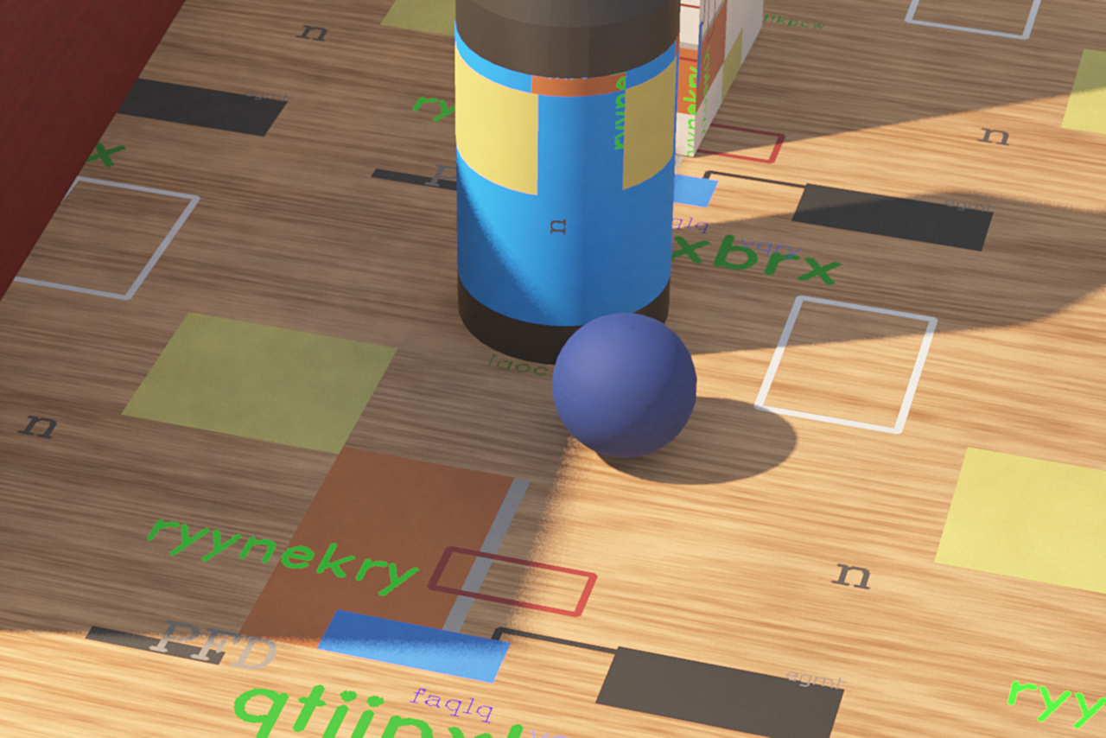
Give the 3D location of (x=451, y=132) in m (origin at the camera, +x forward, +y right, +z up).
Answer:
(1.088, -0.035, 0.081)

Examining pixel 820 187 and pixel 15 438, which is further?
pixel 820 187

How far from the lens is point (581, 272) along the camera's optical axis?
957mm

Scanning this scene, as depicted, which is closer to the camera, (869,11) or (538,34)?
(538,34)

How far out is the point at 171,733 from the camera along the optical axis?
0.839 m

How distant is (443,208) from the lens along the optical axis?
1.049m

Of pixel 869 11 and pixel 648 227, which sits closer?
pixel 648 227

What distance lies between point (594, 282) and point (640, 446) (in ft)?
0.210

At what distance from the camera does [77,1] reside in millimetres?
1040

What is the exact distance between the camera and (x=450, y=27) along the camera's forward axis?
1.148m

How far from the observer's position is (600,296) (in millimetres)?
964

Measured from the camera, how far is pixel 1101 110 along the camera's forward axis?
1105 mm

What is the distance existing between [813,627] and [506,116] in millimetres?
178

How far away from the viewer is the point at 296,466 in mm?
934

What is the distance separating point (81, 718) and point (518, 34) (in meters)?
0.233

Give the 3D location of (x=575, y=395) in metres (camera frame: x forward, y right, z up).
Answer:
(0.917, 0.006, -0.008)

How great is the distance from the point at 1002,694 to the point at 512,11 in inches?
9.43
